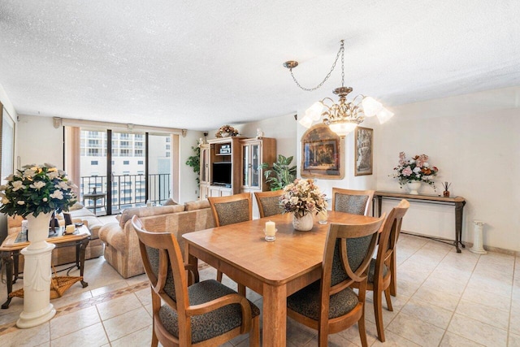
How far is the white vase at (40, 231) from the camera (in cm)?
206.6
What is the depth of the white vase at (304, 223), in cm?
204.9
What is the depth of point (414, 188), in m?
4.090
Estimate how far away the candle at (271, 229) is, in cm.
183.0
